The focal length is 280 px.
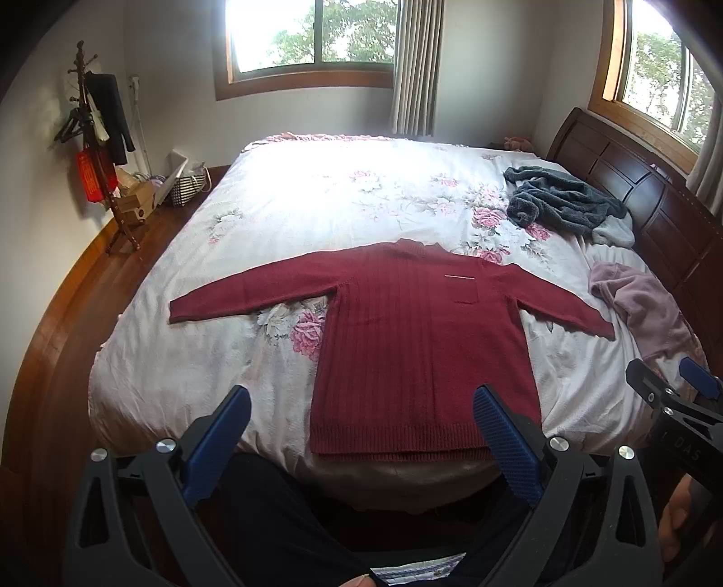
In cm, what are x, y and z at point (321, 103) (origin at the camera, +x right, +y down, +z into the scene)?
(-30.1, -153.6, 167.1)

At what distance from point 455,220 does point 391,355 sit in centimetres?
61.6

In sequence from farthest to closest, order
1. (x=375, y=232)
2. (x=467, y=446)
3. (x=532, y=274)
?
(x=375, y=232)
(x=532, y=274)
(x=467, y=446)

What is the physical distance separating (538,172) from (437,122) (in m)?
1.05

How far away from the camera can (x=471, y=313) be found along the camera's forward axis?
620 mm

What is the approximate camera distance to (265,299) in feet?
2.04

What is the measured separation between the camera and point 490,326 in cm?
59.4

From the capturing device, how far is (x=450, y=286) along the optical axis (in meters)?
0.68

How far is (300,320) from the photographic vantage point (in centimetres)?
58.9

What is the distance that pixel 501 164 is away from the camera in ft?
4.15

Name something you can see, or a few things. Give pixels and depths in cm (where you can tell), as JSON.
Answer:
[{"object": "dark red knit sweater", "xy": [420, 343], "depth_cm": 56.6}, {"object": "coat stand", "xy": [91, 137]}, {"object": "bed", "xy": [316, 194], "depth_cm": 100.5}]

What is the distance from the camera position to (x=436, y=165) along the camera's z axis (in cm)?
121.2

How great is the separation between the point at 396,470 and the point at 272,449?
8.67 inches

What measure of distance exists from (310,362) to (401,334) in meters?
0.20

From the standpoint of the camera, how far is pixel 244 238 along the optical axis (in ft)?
2.60

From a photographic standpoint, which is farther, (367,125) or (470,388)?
(367,125)

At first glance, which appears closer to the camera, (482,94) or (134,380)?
(134,380)

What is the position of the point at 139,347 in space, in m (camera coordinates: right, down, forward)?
(-0.536, 0.098, 0.503)
